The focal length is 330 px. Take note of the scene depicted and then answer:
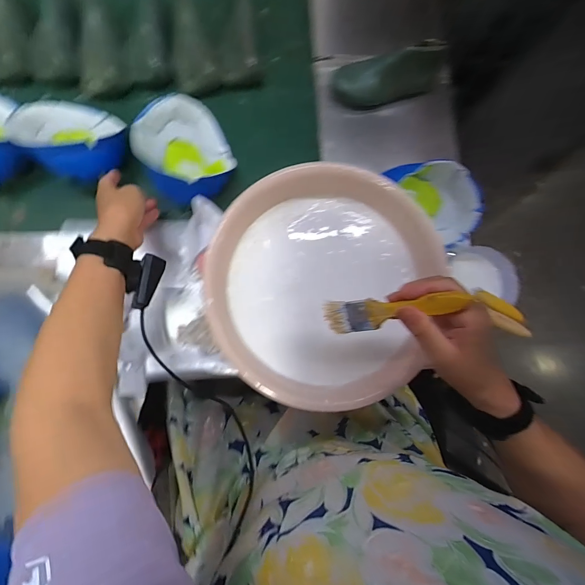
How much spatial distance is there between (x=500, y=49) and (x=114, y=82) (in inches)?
34.63

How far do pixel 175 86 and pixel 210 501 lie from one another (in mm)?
694

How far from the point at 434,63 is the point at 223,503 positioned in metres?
0.746

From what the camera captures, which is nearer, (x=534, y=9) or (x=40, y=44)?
(x=40, y=44)

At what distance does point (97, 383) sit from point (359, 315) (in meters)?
0.264

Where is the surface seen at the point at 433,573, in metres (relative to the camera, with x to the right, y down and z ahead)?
(0.099, 0.197, 0.231)

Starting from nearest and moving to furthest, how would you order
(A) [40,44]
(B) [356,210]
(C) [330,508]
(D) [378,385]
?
(C) [330,508] → (D) [378,385] → (B) [356,210] → (A) [40,44]

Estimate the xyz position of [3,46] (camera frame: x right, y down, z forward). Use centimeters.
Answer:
(-49.1, -41.9, 55.9)

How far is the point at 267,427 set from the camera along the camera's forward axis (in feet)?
1.766

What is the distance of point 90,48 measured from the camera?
56.9 cm

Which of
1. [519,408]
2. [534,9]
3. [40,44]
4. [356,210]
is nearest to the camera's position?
[519,408]

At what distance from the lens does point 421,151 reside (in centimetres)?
59.7

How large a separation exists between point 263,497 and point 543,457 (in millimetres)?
298

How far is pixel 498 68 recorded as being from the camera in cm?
79.2

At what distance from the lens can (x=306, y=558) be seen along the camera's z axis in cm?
25.1

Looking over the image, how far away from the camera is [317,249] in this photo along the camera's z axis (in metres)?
0.469

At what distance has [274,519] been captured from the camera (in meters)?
0.297

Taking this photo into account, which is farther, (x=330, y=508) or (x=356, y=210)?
(x=356, y=210)

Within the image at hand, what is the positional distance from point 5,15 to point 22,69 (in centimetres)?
8.1

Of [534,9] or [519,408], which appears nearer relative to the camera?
[519,408]

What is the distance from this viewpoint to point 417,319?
0.301 m

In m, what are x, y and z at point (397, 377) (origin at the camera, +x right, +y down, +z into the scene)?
(0.136, 0.109, 0.424)

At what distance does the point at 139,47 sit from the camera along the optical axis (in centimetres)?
55.1
